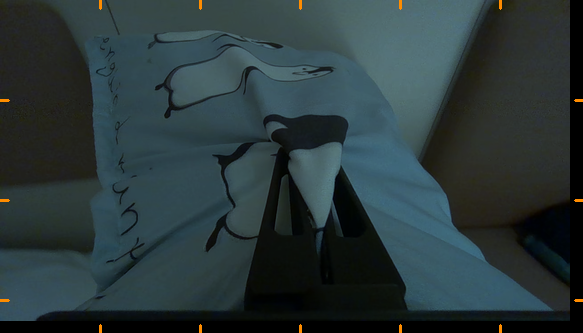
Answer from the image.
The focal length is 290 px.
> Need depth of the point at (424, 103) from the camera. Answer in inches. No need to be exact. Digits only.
19
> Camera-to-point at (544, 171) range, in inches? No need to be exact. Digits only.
22
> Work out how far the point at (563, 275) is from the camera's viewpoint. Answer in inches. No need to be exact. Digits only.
24
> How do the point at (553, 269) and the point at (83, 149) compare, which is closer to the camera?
point at (83, 149)
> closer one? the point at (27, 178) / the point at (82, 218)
point at (27, 178)
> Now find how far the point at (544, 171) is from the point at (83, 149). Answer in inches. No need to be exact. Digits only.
34
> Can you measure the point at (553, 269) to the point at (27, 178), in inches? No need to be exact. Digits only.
43
